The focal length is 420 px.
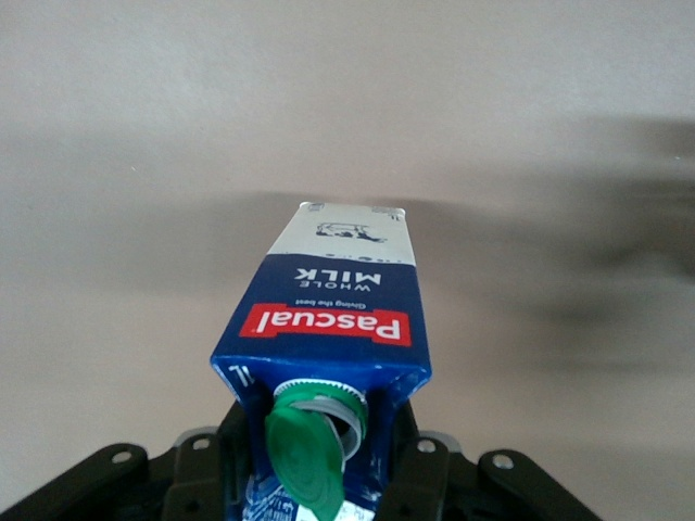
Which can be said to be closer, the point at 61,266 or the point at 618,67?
the point at 618,67

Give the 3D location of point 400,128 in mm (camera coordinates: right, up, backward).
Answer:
(46, 127, -390)

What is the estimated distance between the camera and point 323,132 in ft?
1.296

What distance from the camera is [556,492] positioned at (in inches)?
3.78

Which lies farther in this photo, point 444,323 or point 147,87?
point 444,323

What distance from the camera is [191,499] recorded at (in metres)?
0.086

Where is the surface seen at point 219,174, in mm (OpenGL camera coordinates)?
(-129, 89, -412)

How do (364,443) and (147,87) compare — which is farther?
(147,87)

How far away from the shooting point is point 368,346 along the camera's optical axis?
0.429 ft

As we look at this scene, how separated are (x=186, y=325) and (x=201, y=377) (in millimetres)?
69

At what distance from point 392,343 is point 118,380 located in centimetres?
48.3

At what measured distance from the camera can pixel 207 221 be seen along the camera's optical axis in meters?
0.429

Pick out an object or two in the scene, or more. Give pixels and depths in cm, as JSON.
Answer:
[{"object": "carton", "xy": [330, 293], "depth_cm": 16.0}]

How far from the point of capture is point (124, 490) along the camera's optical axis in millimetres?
101

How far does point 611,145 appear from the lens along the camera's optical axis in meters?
0.385

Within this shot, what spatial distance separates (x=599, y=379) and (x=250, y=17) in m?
0.513

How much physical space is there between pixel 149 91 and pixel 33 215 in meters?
0.188

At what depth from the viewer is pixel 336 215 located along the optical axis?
25.9 centimetres
